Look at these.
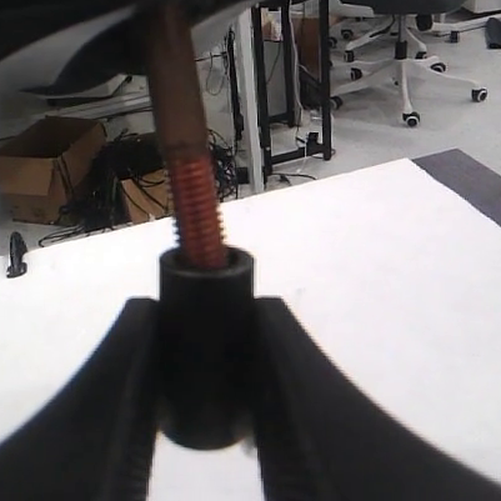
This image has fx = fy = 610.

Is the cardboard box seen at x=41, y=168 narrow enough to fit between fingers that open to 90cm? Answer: yep
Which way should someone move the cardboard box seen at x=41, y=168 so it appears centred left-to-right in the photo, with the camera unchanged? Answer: right
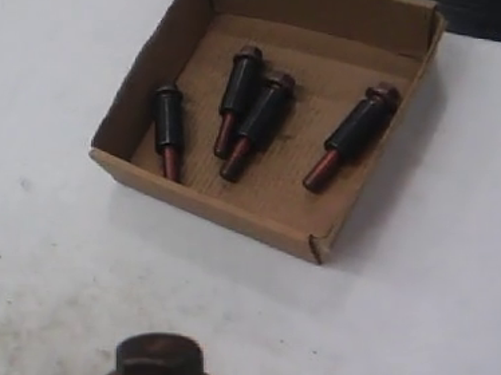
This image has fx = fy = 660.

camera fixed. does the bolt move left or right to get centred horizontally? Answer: left
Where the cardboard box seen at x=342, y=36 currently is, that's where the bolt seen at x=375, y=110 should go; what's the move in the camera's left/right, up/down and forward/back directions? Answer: 0.8cm left, 5.5cm up, 3.8cm forward
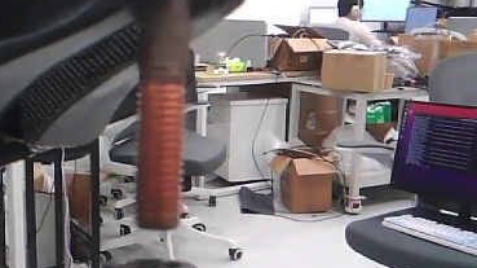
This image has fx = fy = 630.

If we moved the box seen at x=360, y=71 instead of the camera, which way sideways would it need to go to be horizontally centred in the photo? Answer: left
